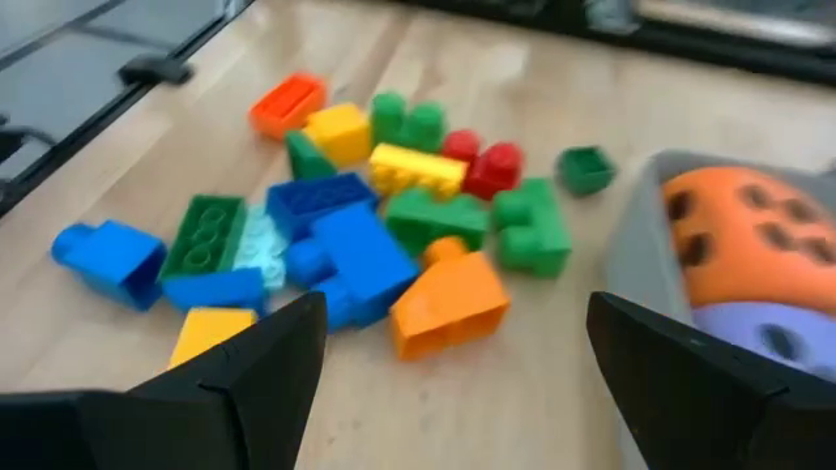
If you number the objects in this photo along a horizontal line so that the green brick near (201, 253) gets a smaller number than the orange brick near (448, 312), do you start counting from the left or right?
left
Suppose a light puff of air blows the green brick near (201, 253) slightly toward the camera's right. Do the green brick near (201, 253) and the orange brick near (448, 312) end up closer together or further apart?
closer together
Pushing the small blue brick near (114, 255) from its left side in the image, would it travel toward the edge or the middle of the photo?
the middle
